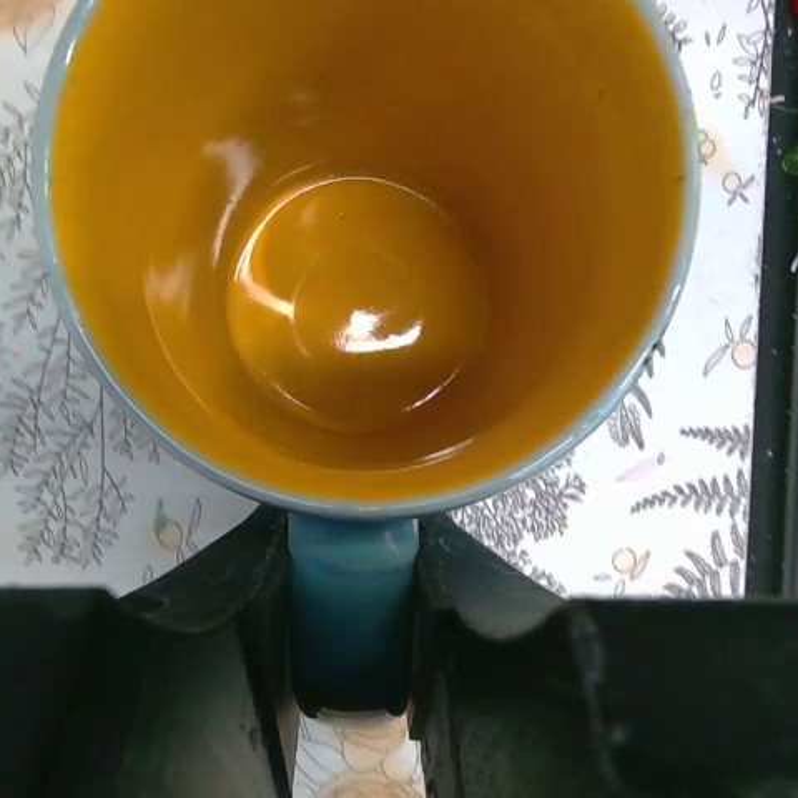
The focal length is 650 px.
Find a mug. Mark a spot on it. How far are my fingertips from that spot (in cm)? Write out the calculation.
Where the fingertips would meet: at (353, 489), depth ~ 14.9 cm
Mug: at (364, 245), depth ~ 14.4 cm
Ahead = object depth - fingertip depth = 14.4 - 14.9 = -0.5 cm
Right of the fingertips ~ 0.3 cm
Down from the fingertips ~ -5.5 cm
Total distance = sqrt(ahead**2 + right**2 + down**2) = sqrt((-0.5)**2 + 0.3**2 + (-5.5)**2) = 5.5 cm
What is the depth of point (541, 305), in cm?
11.6
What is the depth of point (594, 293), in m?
0.098
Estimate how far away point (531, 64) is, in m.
0.096
